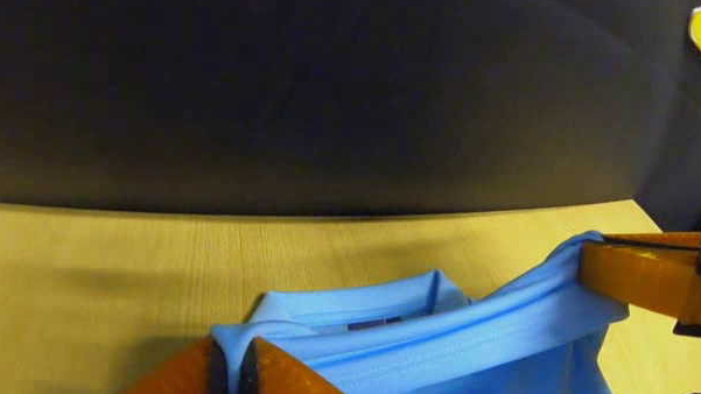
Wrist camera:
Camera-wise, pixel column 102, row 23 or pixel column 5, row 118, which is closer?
pixel column 102, row 23
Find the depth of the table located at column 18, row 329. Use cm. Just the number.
15.0
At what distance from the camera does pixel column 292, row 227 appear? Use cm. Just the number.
29.7
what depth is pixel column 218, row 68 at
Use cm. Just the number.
16.0
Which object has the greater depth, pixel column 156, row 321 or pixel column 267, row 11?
pixel column 156, row 321
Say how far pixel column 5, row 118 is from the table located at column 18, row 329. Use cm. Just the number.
15.1
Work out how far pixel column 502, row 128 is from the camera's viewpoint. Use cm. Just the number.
25.0
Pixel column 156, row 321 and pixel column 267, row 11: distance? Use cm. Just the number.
20.5
